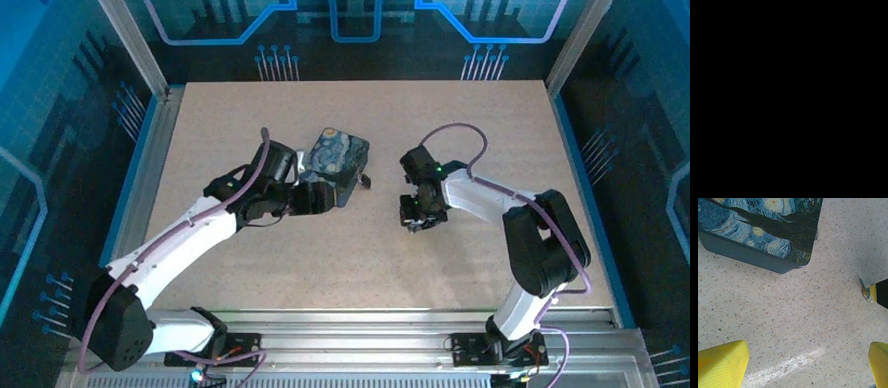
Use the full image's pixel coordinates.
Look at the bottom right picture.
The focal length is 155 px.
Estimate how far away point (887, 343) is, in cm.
35.4
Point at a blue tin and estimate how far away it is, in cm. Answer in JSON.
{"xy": [758, 229], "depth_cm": 16.4}
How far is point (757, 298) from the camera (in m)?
0.23
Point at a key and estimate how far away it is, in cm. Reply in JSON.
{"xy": [864, 289], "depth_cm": 32.7}
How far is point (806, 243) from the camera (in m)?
0.19
